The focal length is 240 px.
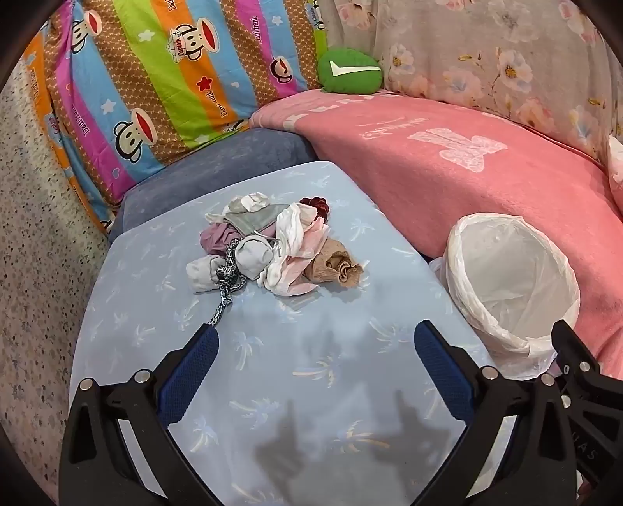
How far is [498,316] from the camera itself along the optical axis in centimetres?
40.5

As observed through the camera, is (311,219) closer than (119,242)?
Yes

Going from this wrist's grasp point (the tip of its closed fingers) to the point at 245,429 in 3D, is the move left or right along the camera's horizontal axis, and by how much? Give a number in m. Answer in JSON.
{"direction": "left", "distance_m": 0.073}

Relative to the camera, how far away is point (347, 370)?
0.740 ft

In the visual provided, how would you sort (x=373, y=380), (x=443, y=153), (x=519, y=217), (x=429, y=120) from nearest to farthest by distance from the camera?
(x=373, y=380) → (x=519, y=217) → (x=443, y=153) → (x=429, y=120)

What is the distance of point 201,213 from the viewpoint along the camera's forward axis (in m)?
0.482

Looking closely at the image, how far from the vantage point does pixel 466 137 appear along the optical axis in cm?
50.4

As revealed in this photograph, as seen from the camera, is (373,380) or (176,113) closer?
(373,380)

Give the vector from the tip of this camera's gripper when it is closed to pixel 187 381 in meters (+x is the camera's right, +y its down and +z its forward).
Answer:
(-0.050, 0.014, -0.057)

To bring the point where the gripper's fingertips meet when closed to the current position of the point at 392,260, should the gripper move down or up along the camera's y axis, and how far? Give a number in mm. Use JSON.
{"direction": "up", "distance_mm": 27}

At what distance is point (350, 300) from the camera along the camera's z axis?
0.933 ft

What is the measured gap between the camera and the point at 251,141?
83.4cm

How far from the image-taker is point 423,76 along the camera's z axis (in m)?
0.815

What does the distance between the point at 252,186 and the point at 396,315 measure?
0.423 metres

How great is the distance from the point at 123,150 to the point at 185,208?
0.540 meters

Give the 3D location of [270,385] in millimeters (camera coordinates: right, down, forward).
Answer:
(-50, 139, 225)

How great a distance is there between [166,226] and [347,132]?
527mm

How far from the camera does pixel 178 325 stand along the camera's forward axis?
291mm

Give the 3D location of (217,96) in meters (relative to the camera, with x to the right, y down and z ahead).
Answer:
(-0.424, -0.673, 0.791)

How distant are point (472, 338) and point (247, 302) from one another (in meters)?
0.282

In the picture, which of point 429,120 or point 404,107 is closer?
point 429,120

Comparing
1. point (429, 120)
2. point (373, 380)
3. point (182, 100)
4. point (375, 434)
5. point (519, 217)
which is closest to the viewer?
point (375, 434)

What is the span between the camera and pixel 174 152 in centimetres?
81.9

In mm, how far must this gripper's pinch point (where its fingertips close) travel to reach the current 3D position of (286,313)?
164

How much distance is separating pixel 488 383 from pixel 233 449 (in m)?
0.242

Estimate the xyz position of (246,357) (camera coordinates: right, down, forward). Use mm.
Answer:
(-81, 118, 250)

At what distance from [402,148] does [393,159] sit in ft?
0.107
